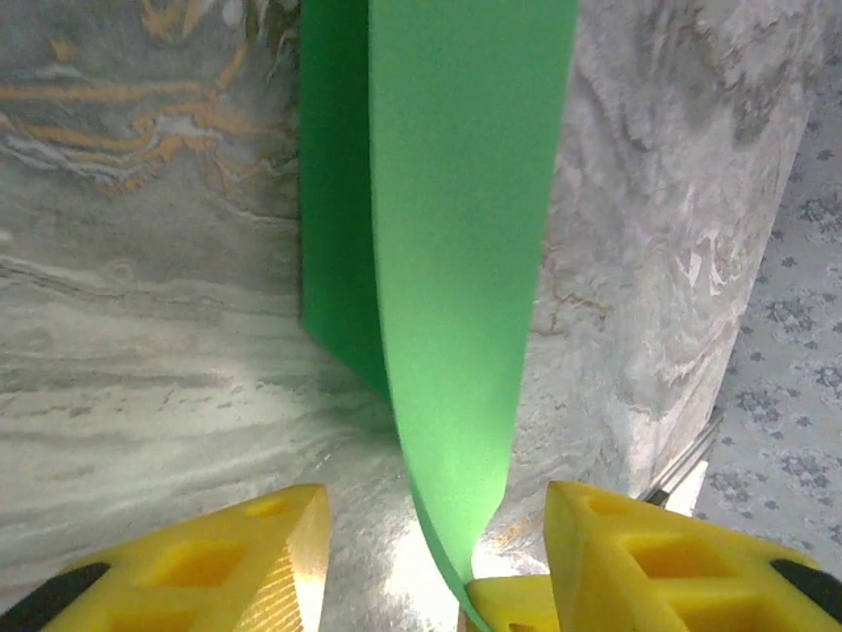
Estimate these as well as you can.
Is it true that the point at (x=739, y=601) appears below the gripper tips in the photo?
yes
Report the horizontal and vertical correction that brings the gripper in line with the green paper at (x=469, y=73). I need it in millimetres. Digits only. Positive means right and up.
(+8, +71)
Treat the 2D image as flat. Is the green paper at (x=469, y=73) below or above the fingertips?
above
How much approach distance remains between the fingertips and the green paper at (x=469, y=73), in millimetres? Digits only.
75
